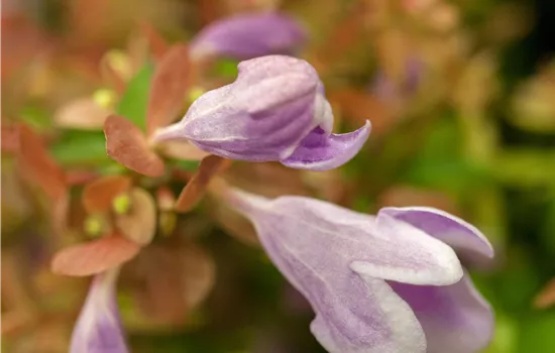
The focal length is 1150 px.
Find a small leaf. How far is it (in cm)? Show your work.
Position in the image: (169, 88)
Edge pixels: (151, 133), (183, 45)
Size in pixels = √((183 - 151)² + (133 - 45)²) = 94 px
Real size ≈ 1.2 cm
Distance = focal length × real size / size in pixels = 1150 × 1.2 / 94 = 14.7 cm
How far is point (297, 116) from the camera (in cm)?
12.2
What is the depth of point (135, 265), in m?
0.154
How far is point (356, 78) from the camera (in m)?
0.198
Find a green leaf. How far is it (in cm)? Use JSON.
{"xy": [137, 97], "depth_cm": 15.0}
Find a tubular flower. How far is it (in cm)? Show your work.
Position in the image: (268, 118)
Edge pixels: (161, 128), (369, 126)
Size in pixels = √((369 - 161)² + (128 - 126)²) = 208 px
Real size ≈ 2.2 cm
Distance = focal length × real size / size in pixels = 1150 × 2.2 / 208 = 12.2 cm
